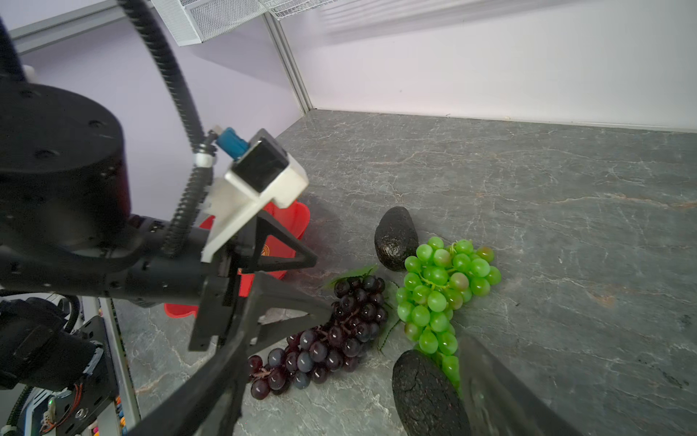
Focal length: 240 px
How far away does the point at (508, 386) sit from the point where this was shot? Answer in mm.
It's roughly 67 mm from the lens.
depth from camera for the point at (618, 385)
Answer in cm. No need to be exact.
I'd estimate 20 cm.
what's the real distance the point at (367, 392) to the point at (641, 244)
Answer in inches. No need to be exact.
I'd say 13 in.
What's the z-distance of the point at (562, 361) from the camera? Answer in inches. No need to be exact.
Roughly 9 in from the viewpoint.
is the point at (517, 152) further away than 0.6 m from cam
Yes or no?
no
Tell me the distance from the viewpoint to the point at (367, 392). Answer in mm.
255 mm.
